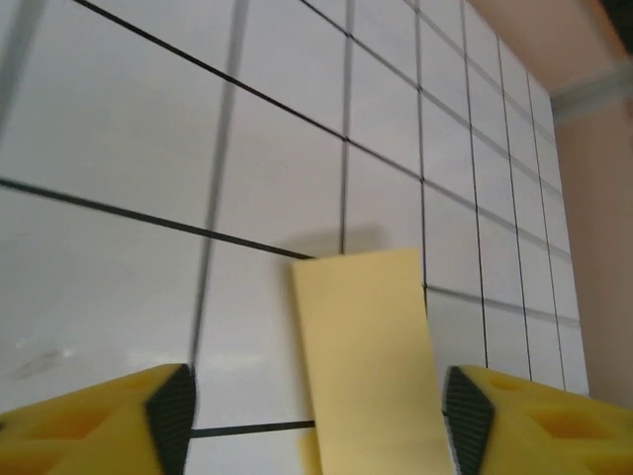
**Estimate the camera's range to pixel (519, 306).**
The distance from the camera to pixel (519, 306) is 449 millimeters.

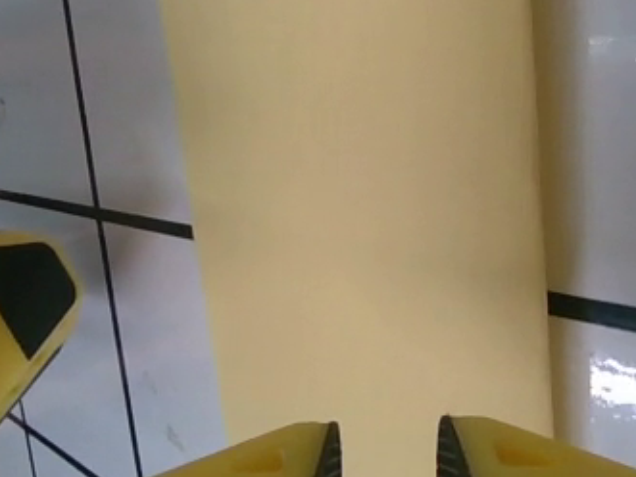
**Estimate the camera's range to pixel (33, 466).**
The distance from the camera to pixel (33, 466) is 334 millimeters.

